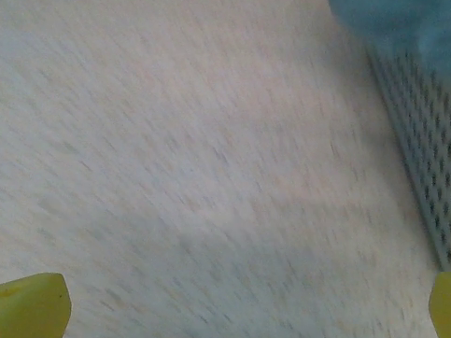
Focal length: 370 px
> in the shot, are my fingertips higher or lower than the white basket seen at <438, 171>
lower
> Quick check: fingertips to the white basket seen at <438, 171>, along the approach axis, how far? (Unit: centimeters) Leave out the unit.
11.7
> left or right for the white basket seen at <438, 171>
right
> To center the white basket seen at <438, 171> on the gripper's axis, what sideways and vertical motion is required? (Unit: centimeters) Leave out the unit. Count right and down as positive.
(11.2, 2.9)
